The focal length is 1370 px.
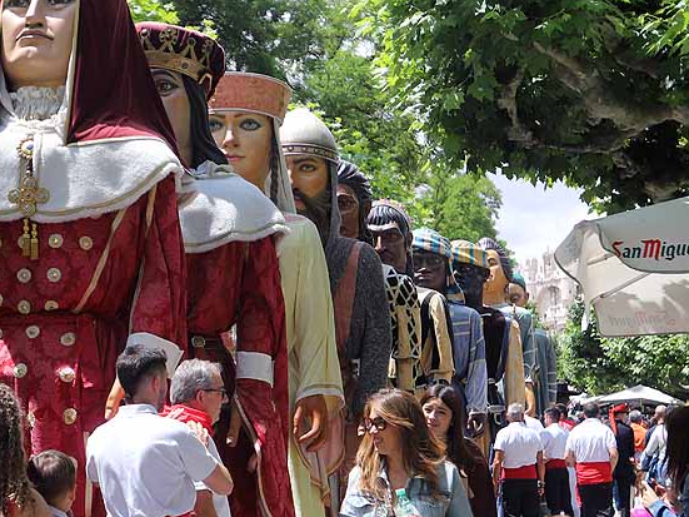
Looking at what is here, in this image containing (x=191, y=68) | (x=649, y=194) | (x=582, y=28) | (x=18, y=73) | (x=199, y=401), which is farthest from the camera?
(x=649, y=194)

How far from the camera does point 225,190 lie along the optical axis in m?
6.37

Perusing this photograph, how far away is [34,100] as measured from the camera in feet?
18.9

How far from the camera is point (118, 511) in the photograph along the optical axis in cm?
442

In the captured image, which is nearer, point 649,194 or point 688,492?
point 688,492

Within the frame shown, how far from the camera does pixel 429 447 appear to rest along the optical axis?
4709 millimetres

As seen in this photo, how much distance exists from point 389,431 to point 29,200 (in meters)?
1.78

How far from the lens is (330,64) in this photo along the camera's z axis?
82.6ft

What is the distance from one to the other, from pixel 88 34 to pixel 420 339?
3.99 meters

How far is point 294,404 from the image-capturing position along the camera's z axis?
6808mm

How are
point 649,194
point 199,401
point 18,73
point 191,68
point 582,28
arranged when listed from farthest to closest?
point 649,194, point 582,28, point 191,68, point 18,73, point 199,401

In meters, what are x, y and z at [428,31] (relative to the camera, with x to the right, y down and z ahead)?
(0.59, -1.61, 9.89)

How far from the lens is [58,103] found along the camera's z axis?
576 cm

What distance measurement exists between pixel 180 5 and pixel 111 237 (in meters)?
18.1

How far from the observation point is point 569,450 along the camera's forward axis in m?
15.0

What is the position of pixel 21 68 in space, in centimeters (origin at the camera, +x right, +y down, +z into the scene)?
(-136, -80, 572)

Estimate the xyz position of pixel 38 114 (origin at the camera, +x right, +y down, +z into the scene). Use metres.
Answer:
(-1.30, -0.61, 5.76)

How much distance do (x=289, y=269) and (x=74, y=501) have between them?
72.5 inches

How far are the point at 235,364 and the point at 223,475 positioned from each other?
181 centimetres

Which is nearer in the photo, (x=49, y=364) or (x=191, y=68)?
(x=49, y=364)

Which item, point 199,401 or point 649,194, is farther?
point 649,194

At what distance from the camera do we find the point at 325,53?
26.7m

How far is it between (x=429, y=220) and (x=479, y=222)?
451 inches
